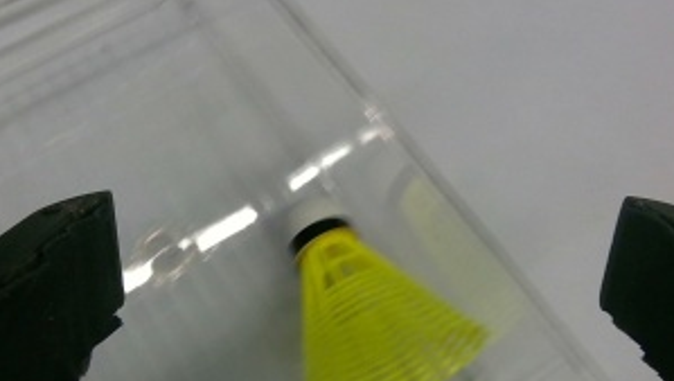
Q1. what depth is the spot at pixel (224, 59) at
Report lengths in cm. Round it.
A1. 24 cm.

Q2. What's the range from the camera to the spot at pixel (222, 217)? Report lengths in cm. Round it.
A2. 21 cm.

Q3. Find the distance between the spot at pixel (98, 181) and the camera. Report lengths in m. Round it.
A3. 0.22 m.

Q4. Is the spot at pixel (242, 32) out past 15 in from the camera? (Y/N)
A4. N.

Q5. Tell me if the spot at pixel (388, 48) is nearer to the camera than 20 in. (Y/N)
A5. Y.

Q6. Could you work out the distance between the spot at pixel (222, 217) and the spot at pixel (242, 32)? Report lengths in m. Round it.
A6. 0.10 m.

